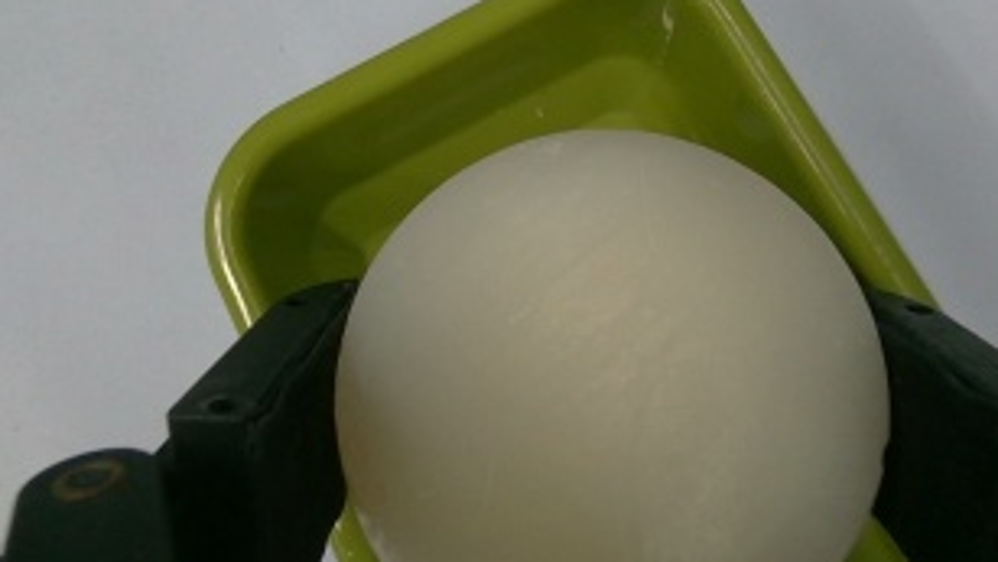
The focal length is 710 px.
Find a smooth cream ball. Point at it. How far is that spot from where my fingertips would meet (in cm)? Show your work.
Where the fingertips would meet: pixel (581, 313), depth: about 11.2 cm
Smooth cream ball: pixel (609, 384), depth: about 6.9 cm
Ahead = object depth - fingertip depth = 6.9 - 11.2 = -4.3 cm
Right of the fingertips: about -0.1 cm
Down from the fingertips: about 0.4 cm
Distance = sqrt(ahead^2 + right^2 + down^2) = sqrt((-4.3)^2 + (-0.1)^2 + 0.4^2) = 4.3 cm
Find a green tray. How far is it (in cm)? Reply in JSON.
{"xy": [616, 43], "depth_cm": 12.4}
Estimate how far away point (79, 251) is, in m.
0.151
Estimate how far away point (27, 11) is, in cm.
16.3
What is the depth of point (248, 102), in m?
0.153
